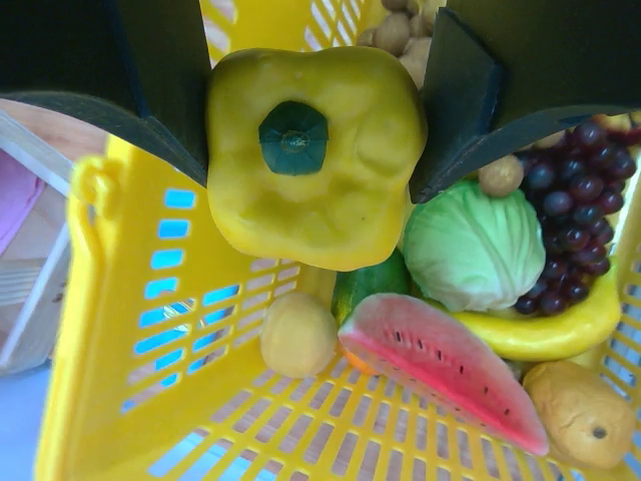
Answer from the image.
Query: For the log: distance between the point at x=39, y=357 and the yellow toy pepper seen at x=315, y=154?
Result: 51.7 cm
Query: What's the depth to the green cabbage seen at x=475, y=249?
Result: 25.7 cm
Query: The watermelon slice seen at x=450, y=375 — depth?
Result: 24.4 cm
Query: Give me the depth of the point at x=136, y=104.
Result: 7.6 cm
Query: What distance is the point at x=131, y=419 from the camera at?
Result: 19.7 cm
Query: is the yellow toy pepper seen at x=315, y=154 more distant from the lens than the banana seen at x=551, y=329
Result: No
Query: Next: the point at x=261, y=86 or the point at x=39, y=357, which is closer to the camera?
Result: The point at x=261, y=86
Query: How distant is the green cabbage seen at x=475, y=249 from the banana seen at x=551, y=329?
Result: 9.8 cm
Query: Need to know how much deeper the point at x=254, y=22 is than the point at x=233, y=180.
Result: 9.7 cm
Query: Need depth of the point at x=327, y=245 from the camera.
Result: 11.5 cm
